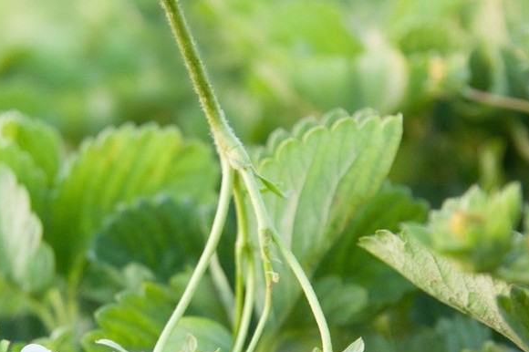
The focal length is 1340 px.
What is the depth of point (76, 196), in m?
0.402
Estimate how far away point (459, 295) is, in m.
0.312
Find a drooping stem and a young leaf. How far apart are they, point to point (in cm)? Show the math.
Drooping stem: pixel (202, 261), depth ≈ 31.7 cm
Young leaf: pixel (326, 185), depth ≈ 34.4 cm
Gap in the image plane ≈ 3.8 cm
Depth gap = 34.4 - 31.7 = 2.7 cm
Straight-line distance = sqrt(gap in the image plane^2 + depth gap^2) = sqrt(3.8^2 + 2.7^2) = 4.7 cm
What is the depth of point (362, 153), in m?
0.341
